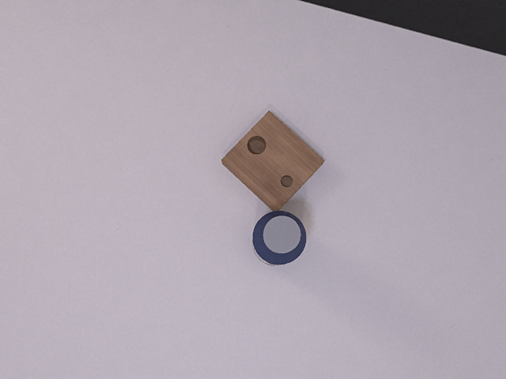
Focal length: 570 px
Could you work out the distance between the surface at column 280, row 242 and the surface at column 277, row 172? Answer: ~0.134 meters
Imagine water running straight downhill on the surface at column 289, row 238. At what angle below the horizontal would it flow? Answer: ~0°
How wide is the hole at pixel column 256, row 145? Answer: ~0.020 meters
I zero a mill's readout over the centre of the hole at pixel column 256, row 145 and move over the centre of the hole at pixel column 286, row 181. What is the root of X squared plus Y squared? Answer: ~0.048 meters
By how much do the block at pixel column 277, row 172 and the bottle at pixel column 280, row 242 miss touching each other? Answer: ~0.006 meters
